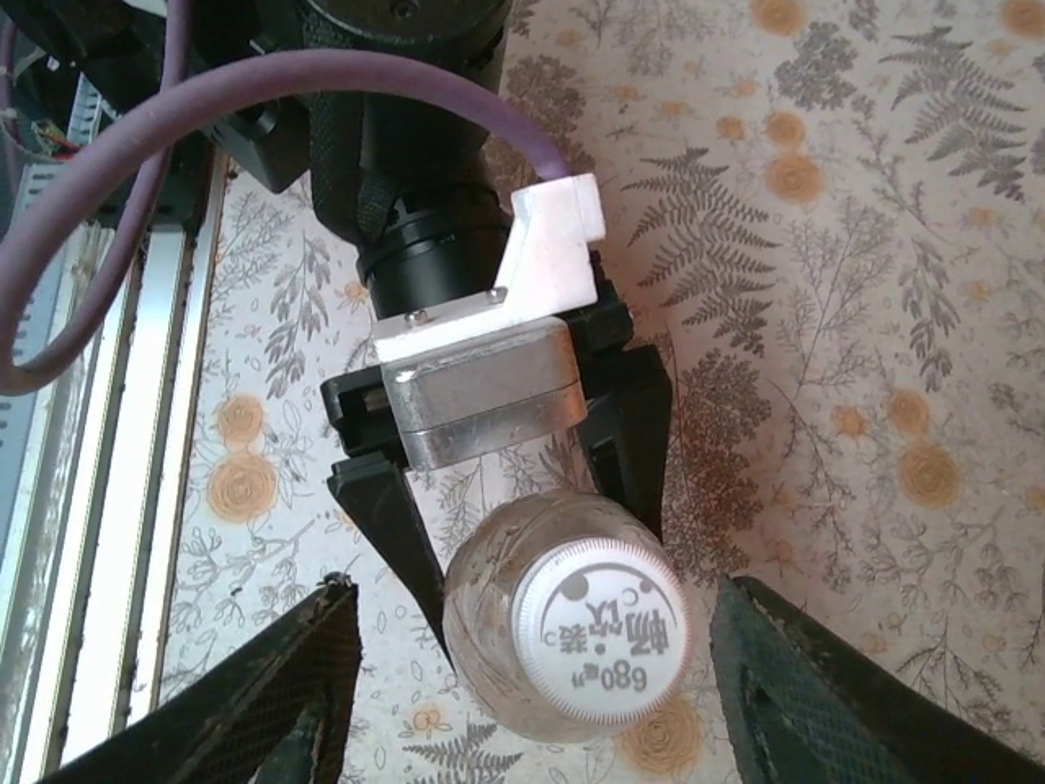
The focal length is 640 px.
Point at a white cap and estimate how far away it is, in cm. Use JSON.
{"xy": [600, 608], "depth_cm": 10.3}
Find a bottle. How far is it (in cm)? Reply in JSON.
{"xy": [567, 628], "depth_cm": 10.2}
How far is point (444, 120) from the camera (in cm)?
17.7
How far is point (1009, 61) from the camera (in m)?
0.475
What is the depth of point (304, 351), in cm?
38.6
